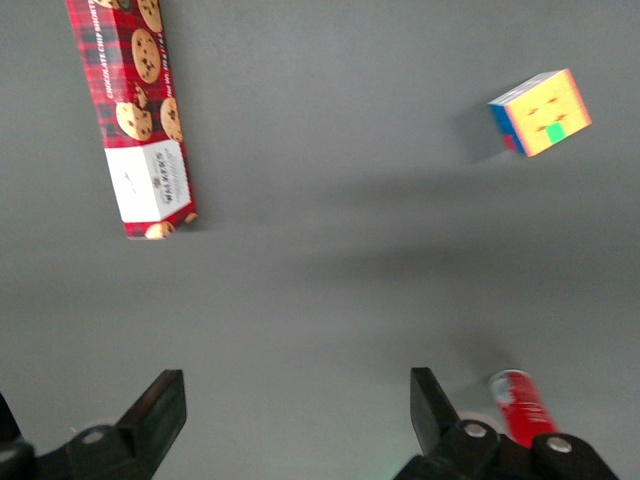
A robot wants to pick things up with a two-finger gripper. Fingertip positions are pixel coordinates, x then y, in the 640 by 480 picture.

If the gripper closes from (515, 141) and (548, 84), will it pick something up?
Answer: No

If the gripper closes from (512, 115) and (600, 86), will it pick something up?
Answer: No

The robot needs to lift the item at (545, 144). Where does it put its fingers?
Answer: [[505, 155], [561, 68]]

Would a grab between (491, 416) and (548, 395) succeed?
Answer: No

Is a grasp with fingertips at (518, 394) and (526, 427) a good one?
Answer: Yes

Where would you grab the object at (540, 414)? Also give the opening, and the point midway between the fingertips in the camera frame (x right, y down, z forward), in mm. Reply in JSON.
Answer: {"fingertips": [[490, 421], [562, 407]], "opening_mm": 81, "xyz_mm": [239, 199, 453]}

